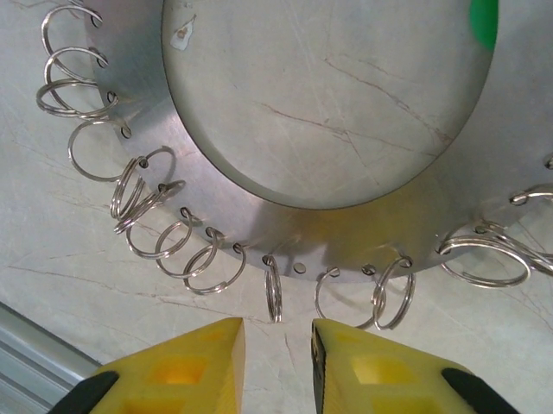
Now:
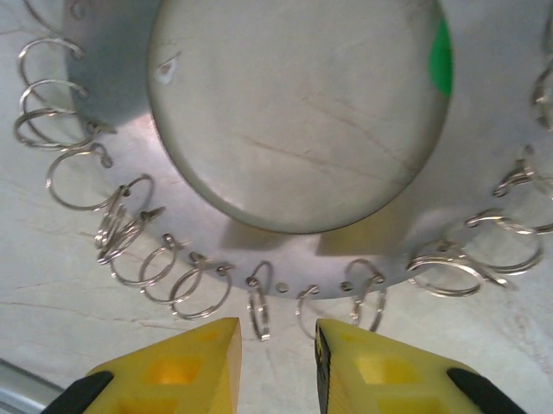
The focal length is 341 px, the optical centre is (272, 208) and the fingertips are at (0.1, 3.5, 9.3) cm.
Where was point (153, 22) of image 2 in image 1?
out of view
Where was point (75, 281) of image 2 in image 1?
[101, 254]
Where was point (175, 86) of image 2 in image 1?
[192, 52]
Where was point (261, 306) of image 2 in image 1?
[275, 287]
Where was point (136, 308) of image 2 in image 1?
[157, 283]
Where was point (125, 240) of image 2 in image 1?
[139, 210]
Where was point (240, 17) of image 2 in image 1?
out of view
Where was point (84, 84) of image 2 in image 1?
[103, 52]
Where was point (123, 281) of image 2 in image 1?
[139, 253]
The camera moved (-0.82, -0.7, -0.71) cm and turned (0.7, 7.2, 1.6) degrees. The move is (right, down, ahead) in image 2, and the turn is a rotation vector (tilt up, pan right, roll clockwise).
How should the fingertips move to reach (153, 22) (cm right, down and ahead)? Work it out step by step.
In image 1: out of view, so can't triangulate
Depth by eye ≈ 10.0 cm
Right of the camera = (x − centre x) × depth / focal length = (153 − 272) × 10.0 / 341 = -3.5 cm
Down from the camera = (y − centre y) × depth / focal length = (22 − 208) × 10.0 / 341 = -5.5 cm
Offset = (right, down, depth) − fingertips = (-3.5, -5.5, 10.0) − (0.1, 3.5, 9.3) = (-3.6, -9.0, 0.7) cm
Would closing now pinch that exact spot? no
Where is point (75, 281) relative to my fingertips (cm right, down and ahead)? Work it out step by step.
In image 1: (101, 254)
Lens distortion: small
With the camera's turn undone = (101, 254) rotated by (-0.7, -7.2, -1.6) degrees = (45, 268)
Parallax in x = 45 − 75 = -30 px
Pixels from centre = 45 − 272 = -227 px
Depth = (focal length × move right − pixels from centre × move ahead) / parallax = (341 × (-0.82) − (-227) × (-0.71)) / (-30) = (-279.62 − 161.17) / (-30) = -440.79 / (-30) = 14.7 cm
Right of the camera = (x − centre x) × depth / focal length = (75 − 272) × 14.7 / 341 = -8.5 cm
Down from the camera = (y − centre y) × depth / focal length = (281 − 208) × 14.7 / 341 = 3.1 cm
Offset = (right, down, depth) − fingertips = (-8.5, 3.1, 14.7) − (0.1, 3.5, 9.3) = (-8.6, -0.4, 5.4) cm
Would closing now pinch that exact spot? no
